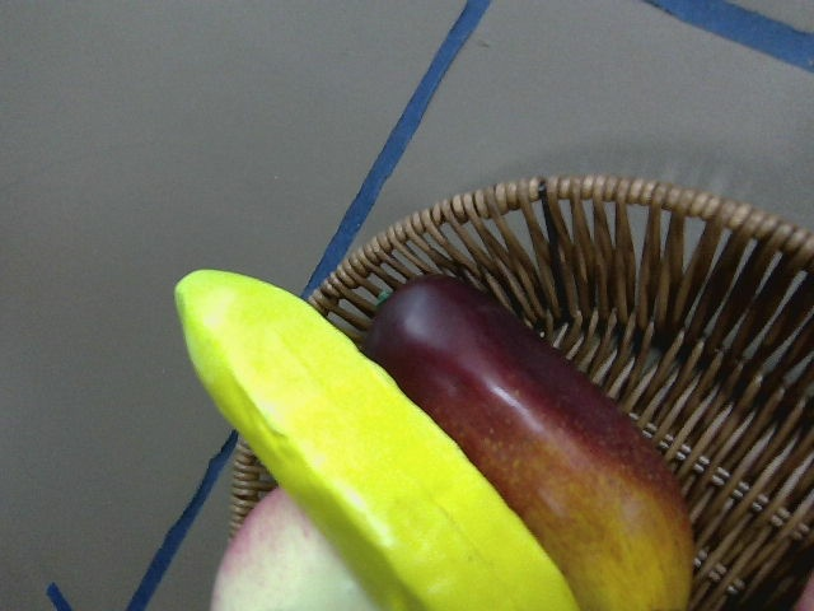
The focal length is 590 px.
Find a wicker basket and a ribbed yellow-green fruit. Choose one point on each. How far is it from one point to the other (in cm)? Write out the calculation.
Wicker basket: pixel (674, 292), depth ~ 17.2 cm
Ribbed yellow-green fruit: pixel (425, 533), depth ~ 12.3 cm
Offset across the image ~ 9.1 cm
Depth offset = 17.2 - 12.3 = 4.9 cm
Distance = sqrt(offset across the image**2 + depth offset**2) = sqrt(9.1**2 + 4.9**2) = 10.3 cm
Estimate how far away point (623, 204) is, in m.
0.16
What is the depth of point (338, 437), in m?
0.13
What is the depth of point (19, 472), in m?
0.35
